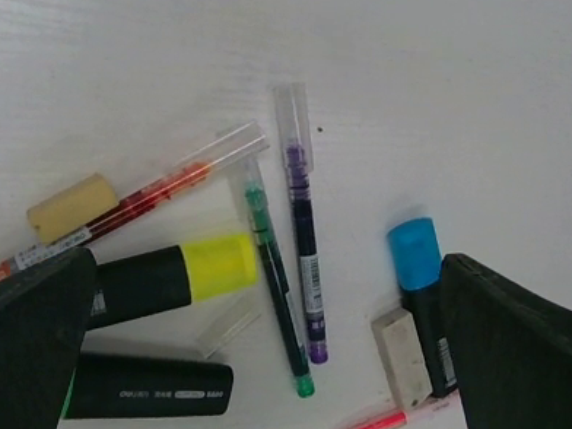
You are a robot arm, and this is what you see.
What's the z-distance of the spot at pixel [527, 37] from the camera?
(a) 327 millimetres (b) 675 millimetres

a

Measure the straight-line distance from the spot at pixel [527, 37] to the spot at pixel [221, 206].
(a) 118 millimetres (b) 207 millimetres

b

which is deeper the spot at pixel [221, 206] or the spot at pixel [396, 365]
(a) the spot at pixel [221, 206] (b) the spot at pixel [396, 365]

b

How do the spot at pixel [83, 223] and the spot at pixel [553, 153] compare, which is closer to the camera?
(a) the spot at pixel [83, 223] (b) the spot at pixel [553, 153]

a

Along the viewing direction, how far away is the spot at pixel [120, 75]?
(a) 454 millimetres (b) 235 millimetres

b

